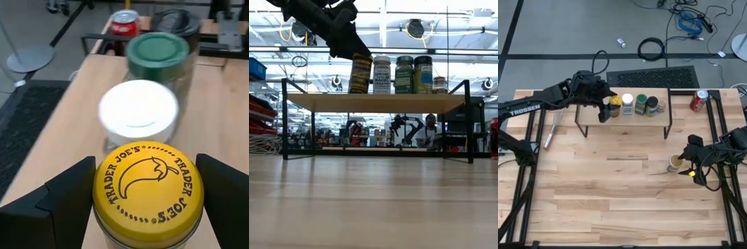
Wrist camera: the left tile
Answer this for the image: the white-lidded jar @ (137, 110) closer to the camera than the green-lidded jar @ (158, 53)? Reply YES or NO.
YES
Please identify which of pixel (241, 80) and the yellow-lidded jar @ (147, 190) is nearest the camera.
The yellow-lidded jar @ (147, 190) is in front.
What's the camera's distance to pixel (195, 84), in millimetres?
Looks like 289 mm.
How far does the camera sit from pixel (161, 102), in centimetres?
13.0 cm from the camera.
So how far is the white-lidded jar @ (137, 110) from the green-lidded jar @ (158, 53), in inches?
My estimate is 2.1 in.
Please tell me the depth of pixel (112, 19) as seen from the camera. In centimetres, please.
Its depth is about 46.5 cm.
